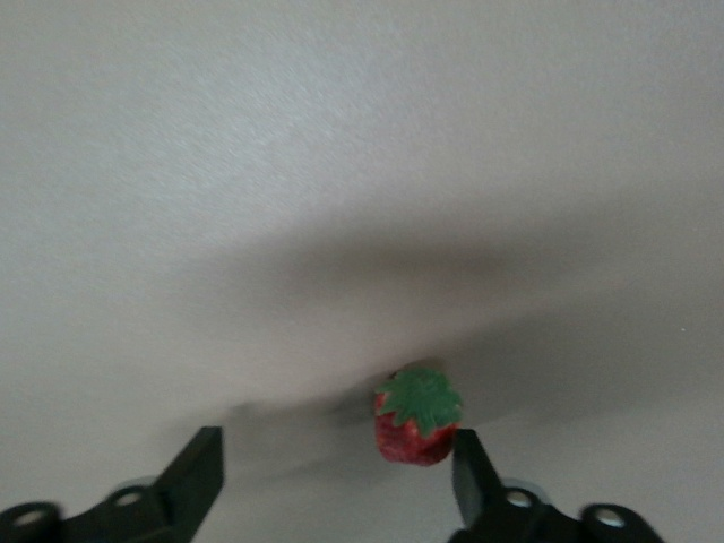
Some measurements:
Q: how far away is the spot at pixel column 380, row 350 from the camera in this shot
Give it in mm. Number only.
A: 164
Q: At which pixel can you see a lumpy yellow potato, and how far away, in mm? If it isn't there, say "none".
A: none
